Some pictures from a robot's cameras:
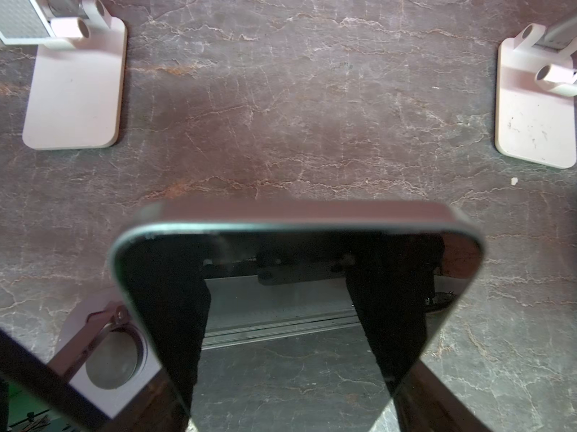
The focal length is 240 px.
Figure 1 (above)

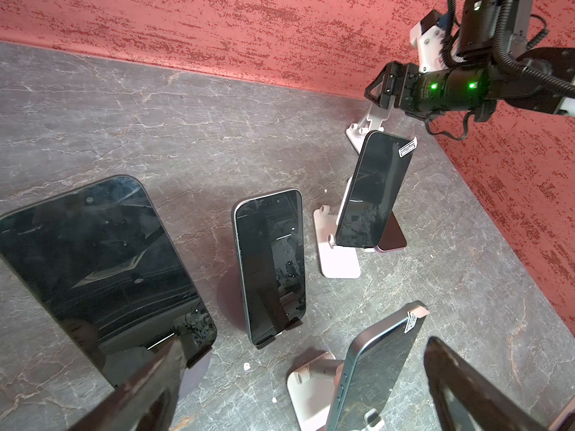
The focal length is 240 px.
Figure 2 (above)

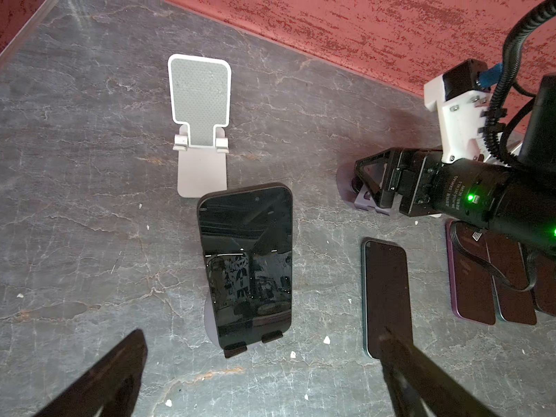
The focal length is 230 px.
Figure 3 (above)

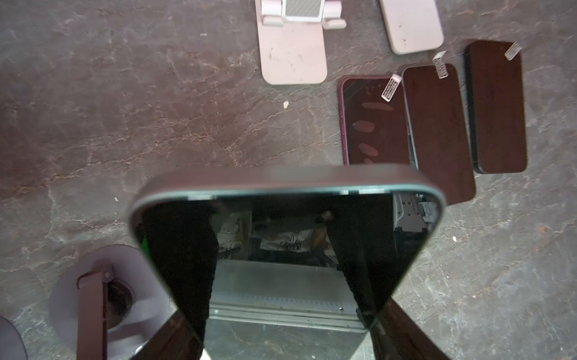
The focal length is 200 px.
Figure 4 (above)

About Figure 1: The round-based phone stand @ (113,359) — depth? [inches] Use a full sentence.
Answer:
Relative to the camera, the round-based phone stand @ (113,359) sits at a depth of 6.1 inches.
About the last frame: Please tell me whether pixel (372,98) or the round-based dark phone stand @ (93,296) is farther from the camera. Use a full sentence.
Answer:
As for pixel (372,98) and the round-based dark phone stand @ (93,296), the farther away is pixel (372,98).
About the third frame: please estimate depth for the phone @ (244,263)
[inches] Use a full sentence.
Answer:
Relative to the camera, the phone @ (244,263) sits at a depth of 7.3 inches.
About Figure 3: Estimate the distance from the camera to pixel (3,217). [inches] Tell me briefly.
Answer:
Along the camera's viewing axis, pixel (3,217) is 9.7 inches out.
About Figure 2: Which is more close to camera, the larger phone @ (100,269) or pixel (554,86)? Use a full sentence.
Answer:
Measured from the camera, the closer of the larger phone @ (100,269) and pixel (554,86) is the larger phone @ (100,269).
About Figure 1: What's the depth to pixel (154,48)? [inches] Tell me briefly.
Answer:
Pixel (154,48) lies at roughly 8.3 inches from the camera.
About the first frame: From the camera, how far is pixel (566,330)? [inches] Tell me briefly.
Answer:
From the lens, pixel (566,330) is about 6.9 inches away.
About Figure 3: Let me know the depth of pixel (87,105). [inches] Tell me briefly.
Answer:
Looking through the camera, pixel (87,105) is about 12.4 inches away.
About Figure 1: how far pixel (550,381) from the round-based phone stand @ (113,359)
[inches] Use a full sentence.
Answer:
distance from pixel (550,381) to the round-based phone stand @ (113,359) is roughly 11.6 inches
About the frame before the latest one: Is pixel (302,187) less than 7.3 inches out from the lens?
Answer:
No
